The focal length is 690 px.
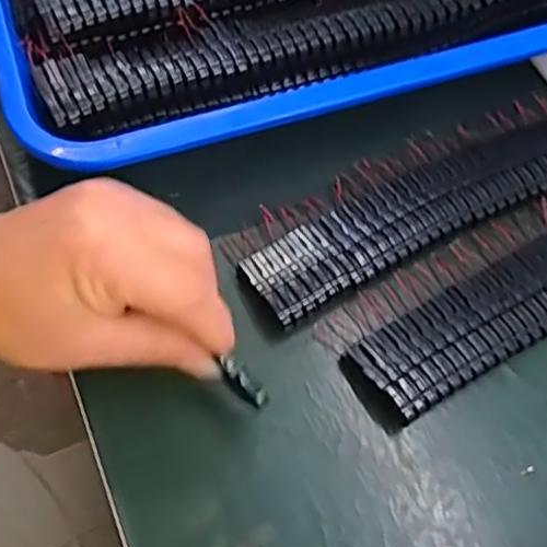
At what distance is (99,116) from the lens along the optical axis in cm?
30.9

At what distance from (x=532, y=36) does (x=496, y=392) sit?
0.569 feet

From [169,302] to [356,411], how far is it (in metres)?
0.110

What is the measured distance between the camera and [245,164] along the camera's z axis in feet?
1.161

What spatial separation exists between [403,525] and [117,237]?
0.165m

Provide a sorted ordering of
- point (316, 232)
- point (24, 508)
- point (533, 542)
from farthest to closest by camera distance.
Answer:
point (24, 508), point (316, 232), point (533, 542)

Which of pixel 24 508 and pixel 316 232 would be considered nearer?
pixel 316 232

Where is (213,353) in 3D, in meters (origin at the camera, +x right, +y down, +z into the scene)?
(-0.024, 0.031, 0.272)

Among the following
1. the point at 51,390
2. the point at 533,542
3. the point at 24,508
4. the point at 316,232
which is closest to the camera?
the point at 533,542

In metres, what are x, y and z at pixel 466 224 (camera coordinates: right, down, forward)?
(0.090, -0.024, 0.337)

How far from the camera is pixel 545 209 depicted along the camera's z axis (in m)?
0.359

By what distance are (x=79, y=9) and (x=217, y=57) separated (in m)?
0.076

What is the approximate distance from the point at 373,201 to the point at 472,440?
116 mm

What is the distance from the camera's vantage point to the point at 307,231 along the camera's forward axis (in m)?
0.329

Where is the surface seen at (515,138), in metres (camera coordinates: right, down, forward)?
(0.123, -0.070, 0.368)

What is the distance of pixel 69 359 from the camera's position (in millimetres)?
254

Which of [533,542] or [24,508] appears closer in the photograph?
[533,542]

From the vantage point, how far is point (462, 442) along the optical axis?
1.007 ft

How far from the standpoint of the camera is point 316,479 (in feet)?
0.961

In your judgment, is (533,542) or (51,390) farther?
(51,390)

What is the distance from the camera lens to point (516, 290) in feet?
1.071

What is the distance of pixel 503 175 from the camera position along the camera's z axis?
1.151ft

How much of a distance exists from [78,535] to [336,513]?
0.826ft
